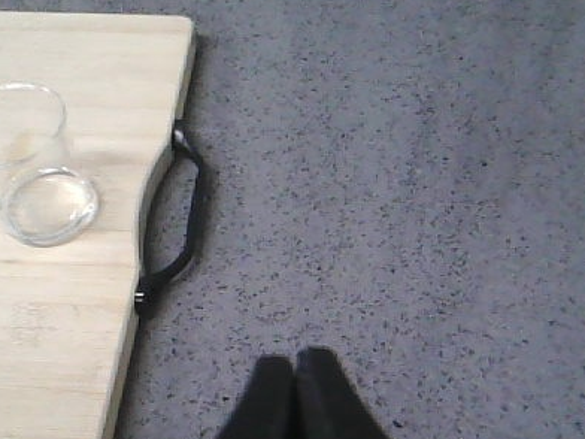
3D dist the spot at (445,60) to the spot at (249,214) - 16 centimeters
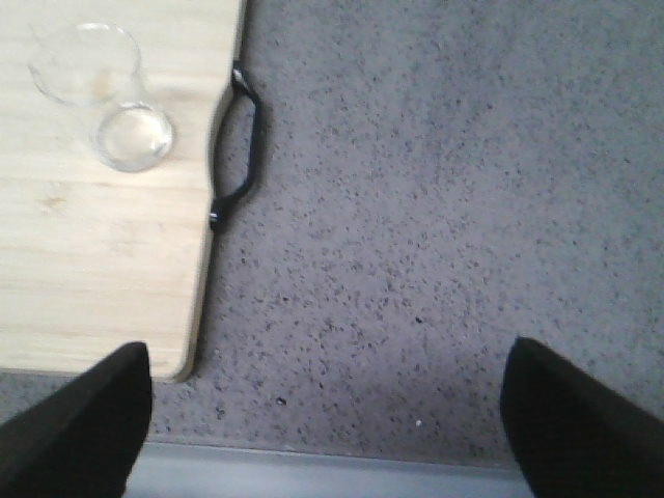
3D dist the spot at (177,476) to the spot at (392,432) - 10 centimeters
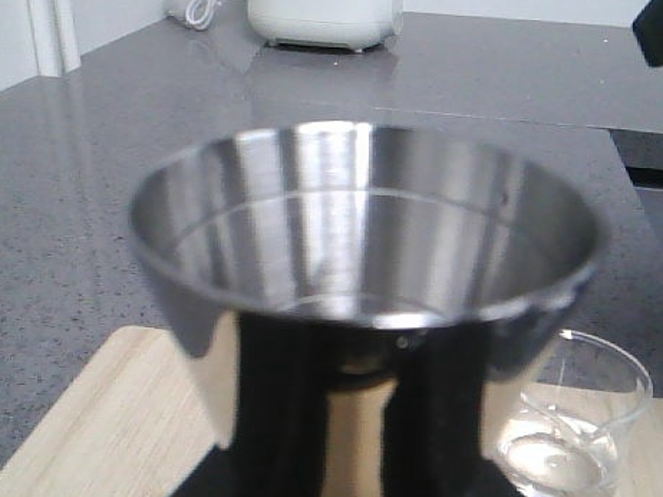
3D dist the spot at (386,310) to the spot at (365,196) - 2 centimeters
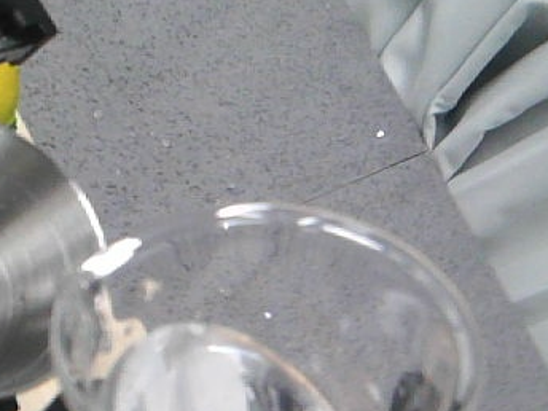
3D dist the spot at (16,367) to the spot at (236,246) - 4 centimeters
